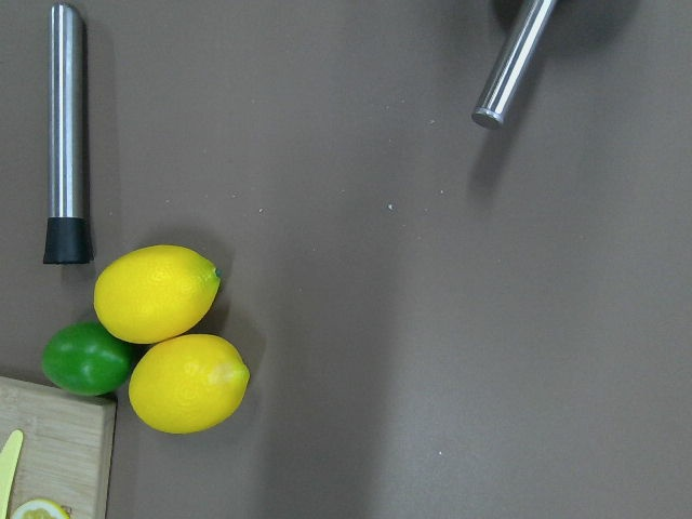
Is the point at column 495, row 362 further back in the scene than the point at column 8, row 249? No
Between the point at column 8, row 249 and the point at column 468, row 305, what's the distance? Roughly 379mm
What's the range from the camera to the point at column 195, row 412? Roughly 324mm
Can you estimate how far the point at column 195, row 412 is from the point at column 656, row 25? Roughly 391mm
Give an estimate of the distance between the point at column 495, row 362 and the point at column 315, row 251. Roughly 149mm
Tell me the distance from the viewpoint to the point at column 414, row 103. Roughly 354mm
How far is the point at column 315, row 251 from where the picture was taken? Roughly 367mm
please estimate depth for the point at column 656, row 25 Roughly 323mm
